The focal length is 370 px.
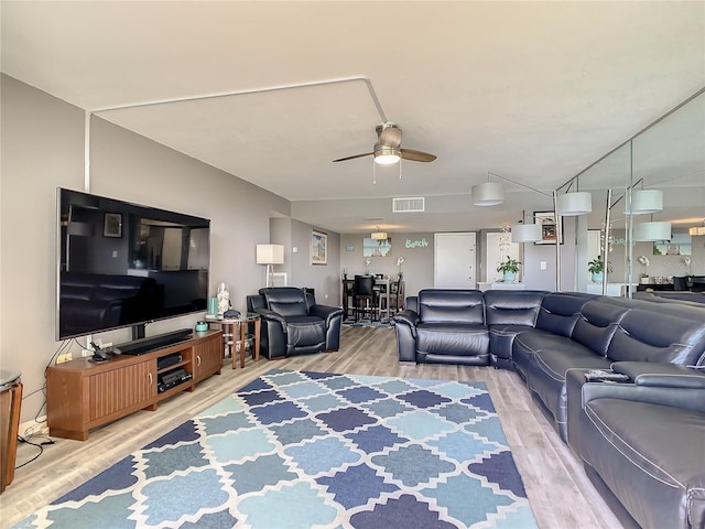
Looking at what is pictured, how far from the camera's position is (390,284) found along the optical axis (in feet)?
30.5

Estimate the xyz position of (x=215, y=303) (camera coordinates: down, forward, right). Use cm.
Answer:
(47, 441, -164)

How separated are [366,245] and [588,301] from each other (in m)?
7.10

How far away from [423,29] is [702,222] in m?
2.98

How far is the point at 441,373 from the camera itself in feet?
13.5

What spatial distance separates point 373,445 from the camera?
2365mm

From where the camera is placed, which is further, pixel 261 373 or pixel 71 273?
pixel 261 373

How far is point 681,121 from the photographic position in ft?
10.1

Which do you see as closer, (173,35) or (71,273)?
(173,35)

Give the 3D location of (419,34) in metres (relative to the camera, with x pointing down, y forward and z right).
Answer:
(-1.21, 1.94, 0.35)

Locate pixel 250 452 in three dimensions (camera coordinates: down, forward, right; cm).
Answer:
(116, 228, -63)

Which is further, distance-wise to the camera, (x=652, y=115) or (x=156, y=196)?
(x=156, y=196)

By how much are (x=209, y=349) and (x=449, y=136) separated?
3.12m

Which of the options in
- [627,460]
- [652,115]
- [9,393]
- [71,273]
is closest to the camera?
[627,460]

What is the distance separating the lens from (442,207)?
6195 millimetres

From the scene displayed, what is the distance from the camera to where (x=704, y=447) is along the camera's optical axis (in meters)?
1.32

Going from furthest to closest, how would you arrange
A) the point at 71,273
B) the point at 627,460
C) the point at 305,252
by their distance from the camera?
the point at 305,252 → the point at 71,273 → the point at 627,460

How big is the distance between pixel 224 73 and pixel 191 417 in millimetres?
2462

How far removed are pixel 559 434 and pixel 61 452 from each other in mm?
3200

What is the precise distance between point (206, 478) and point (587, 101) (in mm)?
3555

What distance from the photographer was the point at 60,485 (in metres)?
1.94

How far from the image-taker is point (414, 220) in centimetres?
749

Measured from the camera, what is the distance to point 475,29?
1.90m
